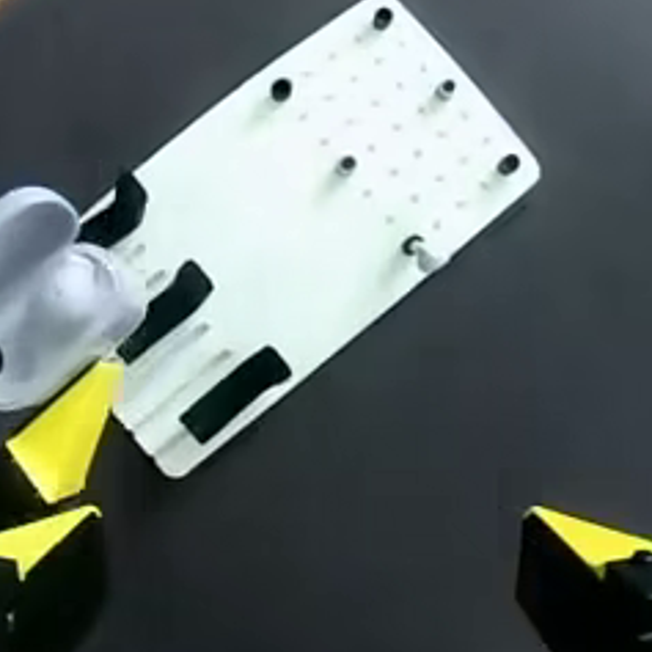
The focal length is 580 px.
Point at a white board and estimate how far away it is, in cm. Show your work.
Position in the image: (306, 254)
Opposite edges: (201, 119), (362, 335)
Apparent span = √((362 - 201)² + (335 - 119)²) = 269 px
True span ≈ 15.9 cm
Depth = focal length · true span / apparent span = 580 · 15.9 / 269 = 34.3 cm
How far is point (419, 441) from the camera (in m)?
0.345
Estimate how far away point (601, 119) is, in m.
0.350
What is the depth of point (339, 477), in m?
0.342
